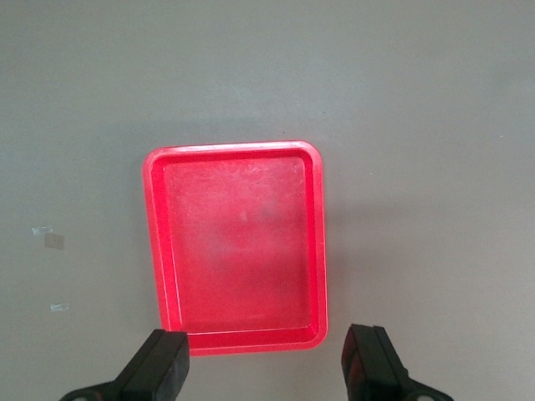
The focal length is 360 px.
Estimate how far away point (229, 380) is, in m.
0.62
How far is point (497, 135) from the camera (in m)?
0.55
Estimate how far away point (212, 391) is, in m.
0.62
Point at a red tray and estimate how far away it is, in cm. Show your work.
Location: (235, 209)
Edge pixels: (231, 144), (242, 352)
Apparent size = √((242 - 231)² + (352 - 144)²) = 208 px
Actual size ≈ 33.2 cm
Distance = focal length · actual size / apparent size = 360 · 33.2 / 208 = 57.5 cm
